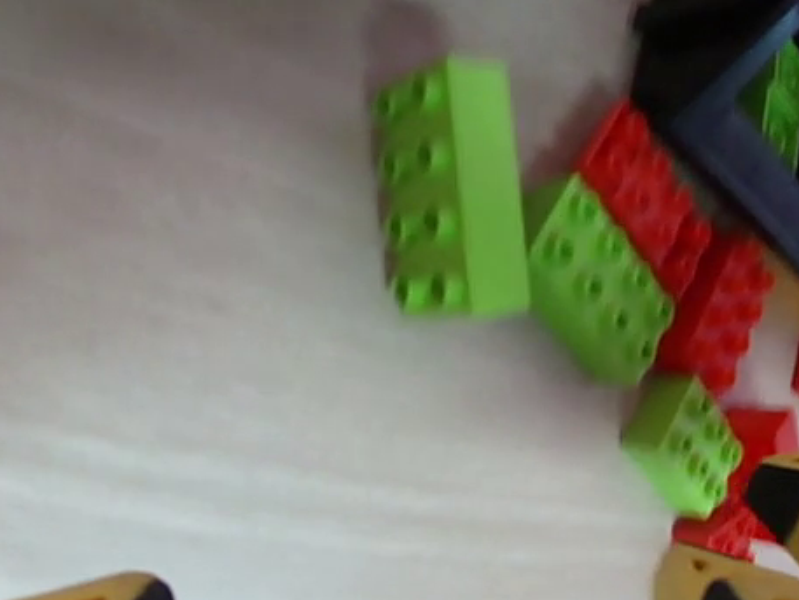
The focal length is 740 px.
If this image were split down the middle into two tiles, which tile would lack the red brick at x=647, y=189, left or right? left
With zero at the image's left edge, would a horizontal ruler reading at the red brick at x=647, y=189 exceed one at the green oblong brick at x=446, y=186? yes
If this photo were flipped horizontally, which side of the small green square at x=679, y=441 would the green oblong brick at x=446, y=186 appear on, left or right? right
